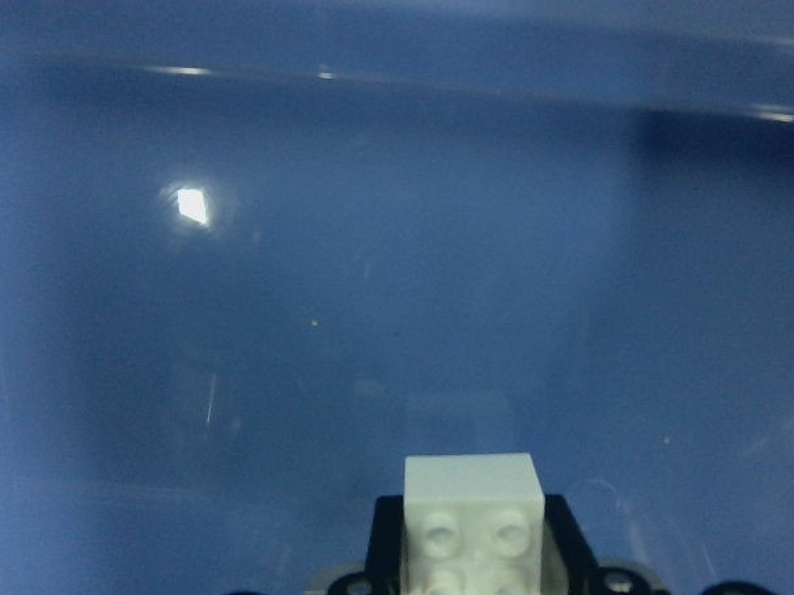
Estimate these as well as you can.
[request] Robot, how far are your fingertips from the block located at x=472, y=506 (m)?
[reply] 0.029
